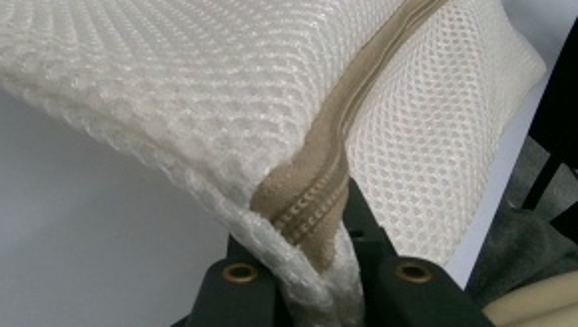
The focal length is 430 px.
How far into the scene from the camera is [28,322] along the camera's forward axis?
0.308 feet

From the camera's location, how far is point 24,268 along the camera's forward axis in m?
0.10

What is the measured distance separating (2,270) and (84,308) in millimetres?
21

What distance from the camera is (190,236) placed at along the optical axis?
0.12 m

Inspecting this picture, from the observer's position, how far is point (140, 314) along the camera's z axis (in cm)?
10.6

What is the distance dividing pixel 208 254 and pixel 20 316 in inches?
1.90

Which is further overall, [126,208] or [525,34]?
[525,34]

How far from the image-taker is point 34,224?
105mm

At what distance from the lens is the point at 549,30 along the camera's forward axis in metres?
0.34

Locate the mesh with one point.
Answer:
(164, 68)

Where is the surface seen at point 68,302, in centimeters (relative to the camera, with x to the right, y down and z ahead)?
(-5.4, 3.4, 10.0)

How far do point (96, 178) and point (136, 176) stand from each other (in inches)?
0.44

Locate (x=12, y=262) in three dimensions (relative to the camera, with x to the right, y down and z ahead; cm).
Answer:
(-6.7, 2.4, 9.9)

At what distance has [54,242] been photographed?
0.10 m

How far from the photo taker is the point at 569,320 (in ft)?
0.74

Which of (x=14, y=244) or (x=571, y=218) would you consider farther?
(x=571, y=218)

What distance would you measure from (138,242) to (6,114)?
53 mm

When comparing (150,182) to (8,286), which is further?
(150,182)
